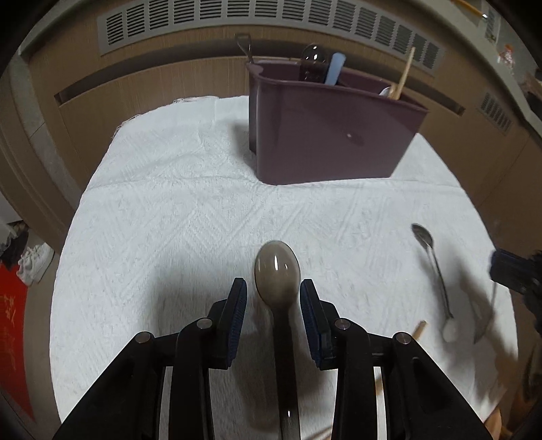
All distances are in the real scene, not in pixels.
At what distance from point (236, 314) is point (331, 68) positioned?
0.777 feet

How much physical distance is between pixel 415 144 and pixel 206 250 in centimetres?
40.3

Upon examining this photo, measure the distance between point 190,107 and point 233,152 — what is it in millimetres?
136

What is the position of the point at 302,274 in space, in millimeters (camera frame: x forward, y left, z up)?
(155, -23, -35)

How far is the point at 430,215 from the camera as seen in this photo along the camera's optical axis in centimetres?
20.7

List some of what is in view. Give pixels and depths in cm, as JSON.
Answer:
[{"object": "dark translucent spoon", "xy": [277, 271], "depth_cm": 14.2}, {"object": "white cloth", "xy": [176, 217], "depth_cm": 17.1}]

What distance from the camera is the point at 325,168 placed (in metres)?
0.197

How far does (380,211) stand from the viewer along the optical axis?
7.85 inches

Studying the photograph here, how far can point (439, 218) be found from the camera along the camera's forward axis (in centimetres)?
20.6

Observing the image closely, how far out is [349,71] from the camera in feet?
0.580

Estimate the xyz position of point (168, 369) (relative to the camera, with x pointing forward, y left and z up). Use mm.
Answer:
(102, 68, -93)

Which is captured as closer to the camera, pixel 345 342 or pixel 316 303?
pixel 345 342

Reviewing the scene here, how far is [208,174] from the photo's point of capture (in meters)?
0.202

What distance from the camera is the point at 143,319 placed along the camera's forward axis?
12.0cm

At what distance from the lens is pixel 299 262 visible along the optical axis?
0.525 feet

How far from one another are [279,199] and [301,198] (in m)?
0.022

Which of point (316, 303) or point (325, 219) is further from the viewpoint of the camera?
point (325, 219)

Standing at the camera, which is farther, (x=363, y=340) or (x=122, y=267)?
(x=122, y=267)
